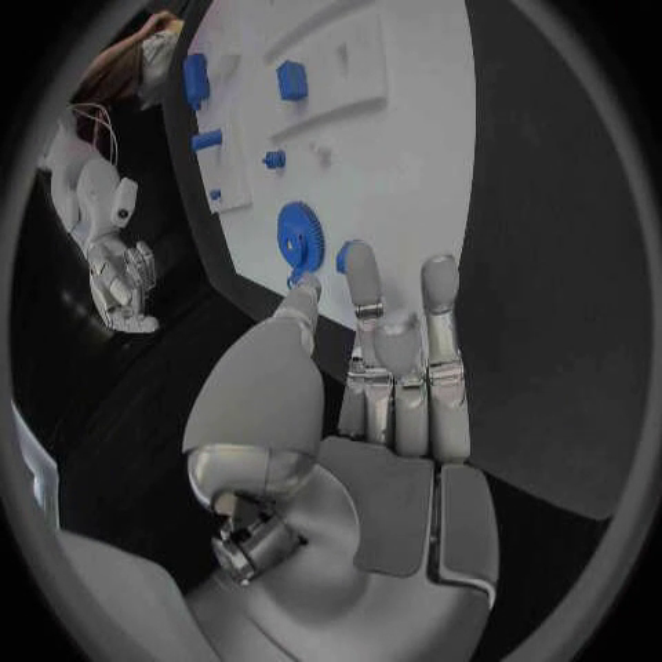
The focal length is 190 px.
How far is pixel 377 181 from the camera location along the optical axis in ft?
0.388

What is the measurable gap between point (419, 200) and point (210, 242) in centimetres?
45.6

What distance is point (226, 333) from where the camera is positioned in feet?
3.307

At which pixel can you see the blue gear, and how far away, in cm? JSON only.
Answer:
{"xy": [297, 239], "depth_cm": 17.5}

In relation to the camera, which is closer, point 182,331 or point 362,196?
point 362,196

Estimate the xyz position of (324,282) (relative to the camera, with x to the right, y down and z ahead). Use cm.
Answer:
(-1.2, -4.4, 20.5)

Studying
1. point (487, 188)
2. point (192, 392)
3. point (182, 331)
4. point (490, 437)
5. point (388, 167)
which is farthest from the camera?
point (182, 331)

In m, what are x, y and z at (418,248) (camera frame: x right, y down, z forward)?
(0.061, -0.049, 0.127)

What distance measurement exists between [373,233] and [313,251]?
6.2 centimetres

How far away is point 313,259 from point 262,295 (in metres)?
0.181

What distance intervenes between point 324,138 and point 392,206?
7.0 cm

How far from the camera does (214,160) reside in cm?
20.2

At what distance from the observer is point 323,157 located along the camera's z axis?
0.129 meters

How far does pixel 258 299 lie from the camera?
346 millimetres

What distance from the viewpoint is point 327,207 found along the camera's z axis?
0.156 m

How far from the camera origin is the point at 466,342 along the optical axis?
0.460ft

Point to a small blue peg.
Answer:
(342, 258)

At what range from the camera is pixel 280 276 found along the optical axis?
0.856ft

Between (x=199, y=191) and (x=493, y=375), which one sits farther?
(x=199, y=191)
